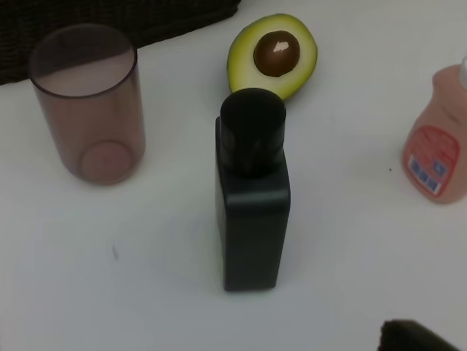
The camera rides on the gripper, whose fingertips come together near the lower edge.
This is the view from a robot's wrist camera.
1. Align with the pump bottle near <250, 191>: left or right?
right
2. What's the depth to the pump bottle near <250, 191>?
28.8 cm
